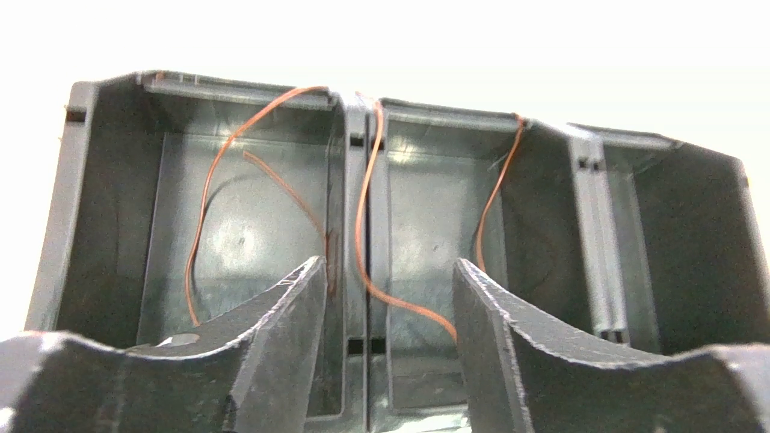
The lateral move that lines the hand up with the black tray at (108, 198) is 12.3 cm left.
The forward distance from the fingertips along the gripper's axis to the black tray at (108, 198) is 3.3 cm.
